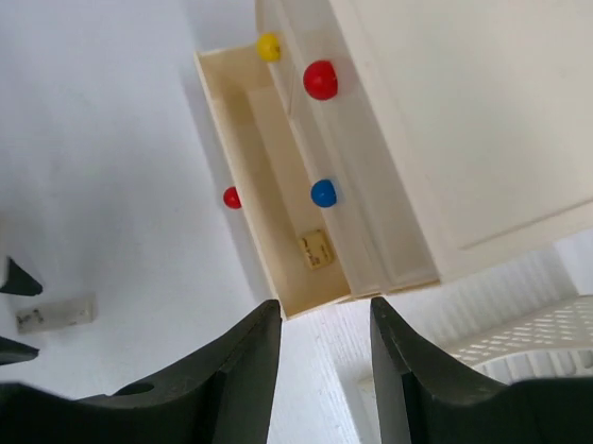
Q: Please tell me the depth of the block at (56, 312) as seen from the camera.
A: Looks like 13.5 inches.
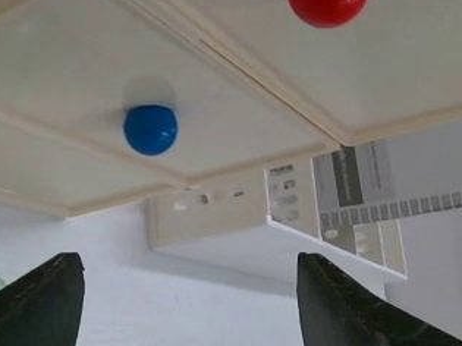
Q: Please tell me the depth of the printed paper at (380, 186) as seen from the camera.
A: Looks like 17.8 inches.
